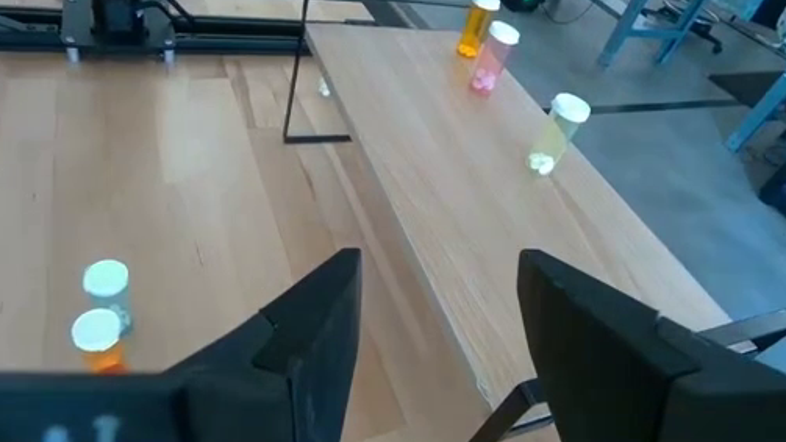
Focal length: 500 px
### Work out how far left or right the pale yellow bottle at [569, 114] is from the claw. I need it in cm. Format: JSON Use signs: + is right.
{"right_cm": 11.9}

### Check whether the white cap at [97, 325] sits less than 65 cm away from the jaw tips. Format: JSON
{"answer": true}

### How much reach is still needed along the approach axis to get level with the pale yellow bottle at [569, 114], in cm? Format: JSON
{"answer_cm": 25.9}

